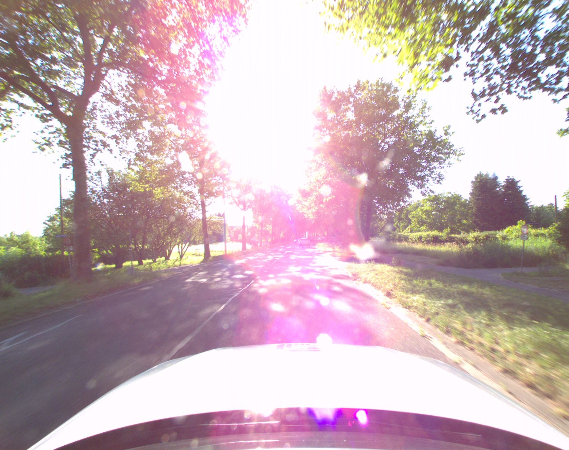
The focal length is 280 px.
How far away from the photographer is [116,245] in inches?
1060

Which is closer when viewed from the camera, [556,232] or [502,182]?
[556,232]

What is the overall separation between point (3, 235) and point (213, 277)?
88.5 ft

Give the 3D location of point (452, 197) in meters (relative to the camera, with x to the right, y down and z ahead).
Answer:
(30.17, -4.75, 49.34)

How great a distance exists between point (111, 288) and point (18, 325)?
3.35m

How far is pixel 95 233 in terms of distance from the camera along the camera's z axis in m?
23.1

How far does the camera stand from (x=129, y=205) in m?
25.8

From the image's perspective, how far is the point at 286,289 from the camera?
8281 mm

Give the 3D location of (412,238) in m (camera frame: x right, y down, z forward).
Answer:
(22.68, 2.35, 48.57)

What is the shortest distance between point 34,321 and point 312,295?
5.84m

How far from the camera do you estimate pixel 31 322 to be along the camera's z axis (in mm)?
5507

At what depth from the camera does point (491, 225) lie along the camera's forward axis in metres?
57.4

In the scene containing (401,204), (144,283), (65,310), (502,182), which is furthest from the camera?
(502,182)

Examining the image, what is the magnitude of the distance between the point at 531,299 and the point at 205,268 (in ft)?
43.2

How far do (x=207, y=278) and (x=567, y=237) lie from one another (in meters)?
18.7

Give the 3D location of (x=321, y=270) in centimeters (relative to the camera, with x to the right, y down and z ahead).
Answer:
(173, 211, 1290)

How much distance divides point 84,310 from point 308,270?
29.8 ft

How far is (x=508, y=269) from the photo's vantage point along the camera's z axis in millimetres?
19326

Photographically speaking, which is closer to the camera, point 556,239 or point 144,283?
point 144,283

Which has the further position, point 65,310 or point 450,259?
point 450,259

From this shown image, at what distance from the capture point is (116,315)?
19.1 ft

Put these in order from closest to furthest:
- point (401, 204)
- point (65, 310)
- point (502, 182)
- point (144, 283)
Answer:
point (65, 310)
point (144, 283)
point (401, 204)
point (502, 182)

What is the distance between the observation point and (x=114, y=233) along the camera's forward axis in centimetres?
2418
